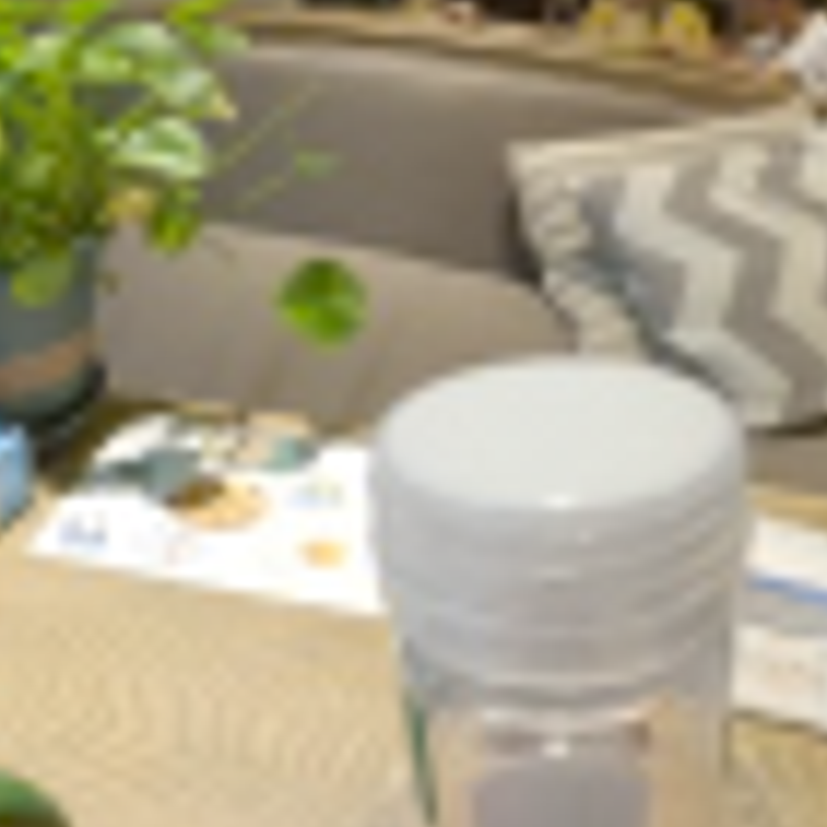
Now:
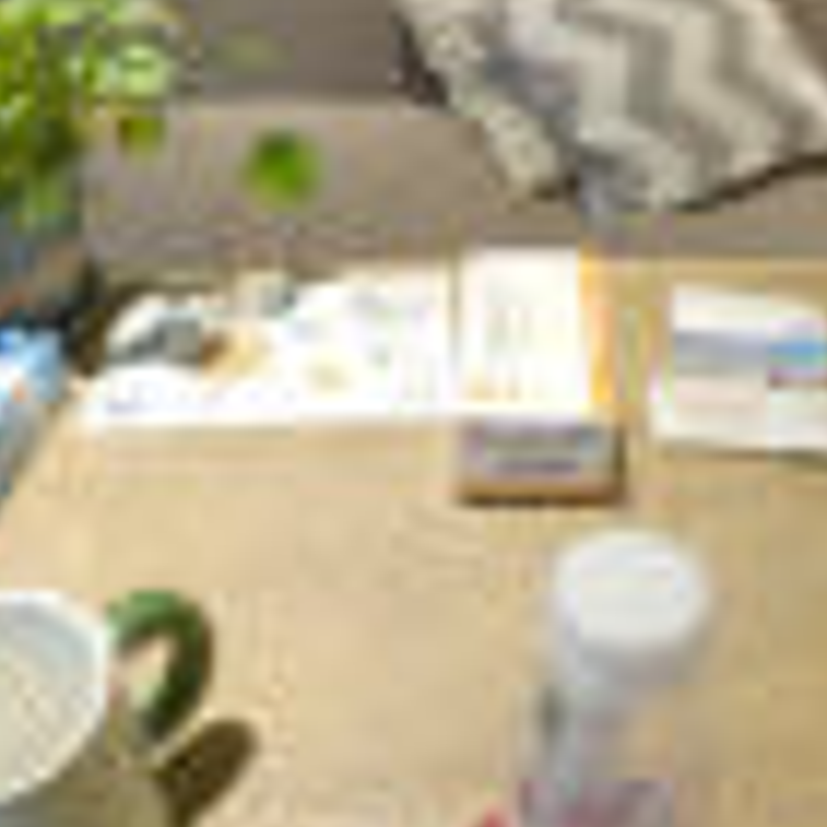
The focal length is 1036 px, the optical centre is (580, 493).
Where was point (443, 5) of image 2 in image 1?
[552, 180]
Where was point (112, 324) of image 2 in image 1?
[102, 440]
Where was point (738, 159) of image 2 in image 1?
out of view
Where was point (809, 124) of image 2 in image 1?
out of view
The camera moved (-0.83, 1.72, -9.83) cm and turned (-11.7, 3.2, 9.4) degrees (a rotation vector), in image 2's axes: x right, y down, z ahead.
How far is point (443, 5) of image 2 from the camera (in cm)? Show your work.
In image 1: (552, 180)
Lens distortion: too large to triangulate
Depth: about 131.1 cm
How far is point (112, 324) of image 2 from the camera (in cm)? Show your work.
In image 1: (102, 440)
Lens distortion: too large to triangulate
Depth: about 60.2 cm
